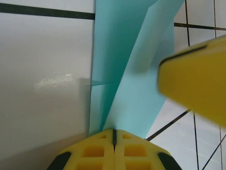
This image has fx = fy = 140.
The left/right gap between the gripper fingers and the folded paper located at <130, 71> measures 0.012 meters to the right.
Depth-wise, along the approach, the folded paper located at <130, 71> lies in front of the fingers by 0.031 meters.
